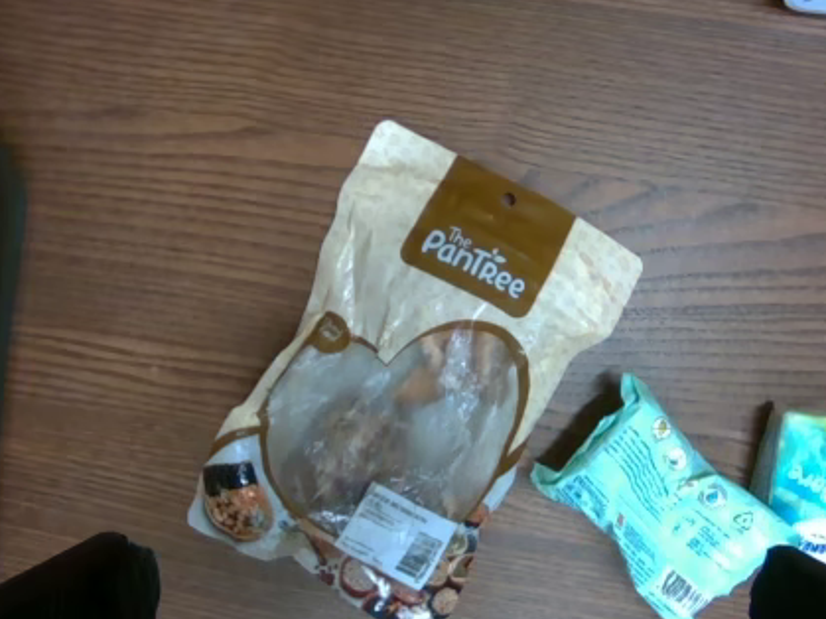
Question: How far across, left or right, is the tan Pantree snack bag at (474, 284) from the jaws?
Answer: right 13 mm

Question: To get my fingers lined up with the teal packet at (692, 531), which way and how far do I move sideways?
Answer: right 120 mm

Question: Compute the distance along the gripper's forward axis from the finger tips to the tan Pantree snack bag at (474, 284).
Answer: approx. 217 mm

Question: What's the approach distance from the fingertips to the teal packet at (692, 531)?
Answer: approx. 169 mm

